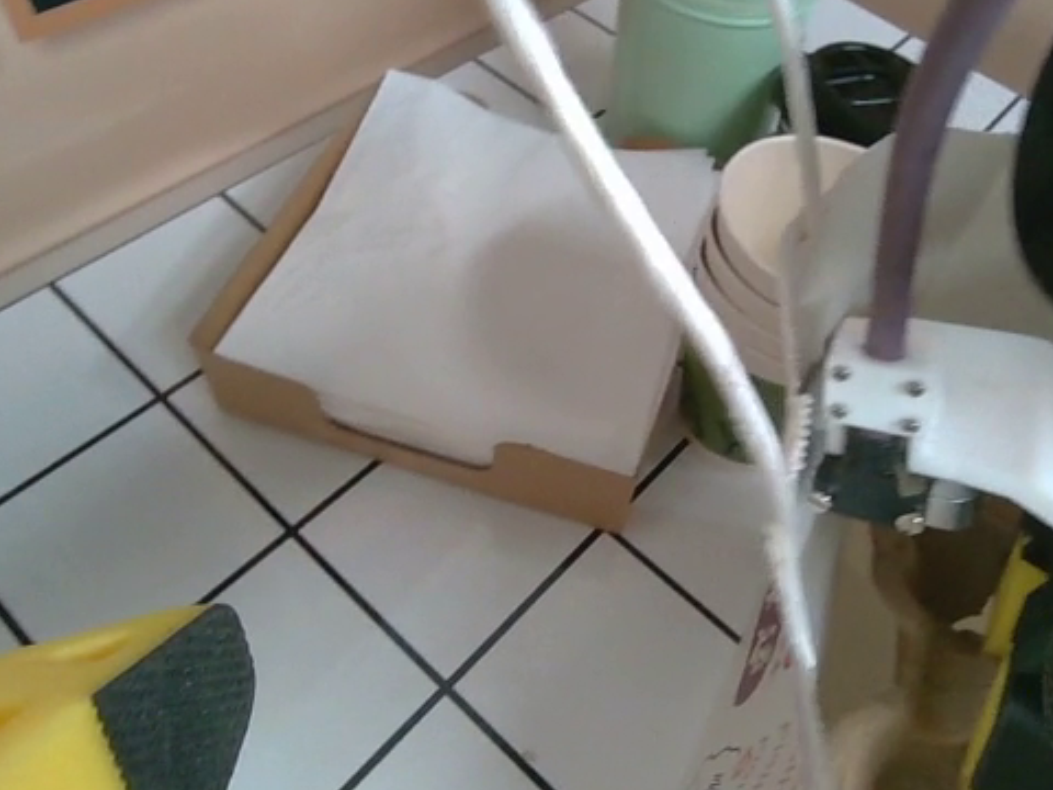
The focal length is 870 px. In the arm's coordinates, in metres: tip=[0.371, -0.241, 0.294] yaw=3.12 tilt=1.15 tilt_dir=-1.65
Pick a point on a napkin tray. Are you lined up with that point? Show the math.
Napkin tray: at (411, 446)
Where the gripper would land if it went straight down: below the image
Offset right in the image ≈ -0.071 m
Offset up in the image ≈ 0.177 m
Image right, in the arm's axes = (cos(yaw), sin(yaw)) = (cos(3.12), sin(3.12)) = (-1.000, 0.022)
Image up, in the arm's axes = (-sin(yaw), cos(yaw)) = (-0.022, -1.000)
Move = offset right × image right + offset up × image up = -0.071 × (-1.000, 0.022) + 0.177 × (-0.022, -1.000) = (0.067, -0.179) m
Goal = tip + move = (0.371, -0.241) + (0.067, -0.179) = (0.438, -0.420) m
Length of the move = √(0.067² + (-0.179)²) = 0.191 m
Lined up (within 0.02 m)? 0.191 ≥ 0.02, so no
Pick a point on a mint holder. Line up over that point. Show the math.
Mint holder: at (707, 44)
Where the gripper would land if it went straight down: below the image
Offset right in the image ≈ 0.054 m
Offset up in the image ≈ 0.366 m
Image right, in the arm's axes = (cos(yaw), sin(yaw)) = (cos(3.12), sin(3.12)) = (-1.000, 0.022)
Image up, in the arm's axes = (-sin(yaw), cos(yaw)) = (-0.022, -1.000)
Move = offset right × image right + offset up × image up = 0.054 × (-1.000, 0.022) + 0.366 × (-0.022, -1.000) = (-0.062, -0.365) m
Goal = tip + move = (0.371, -0.241) + (-0.062, -0.365) = (0.309, -0.606) m
Length of the move = √((-0.062)² + (-0.365)²) = 0.370 m
Lined up before the move (within 0.02 m)? 0.370 ≥ 0.02, so no
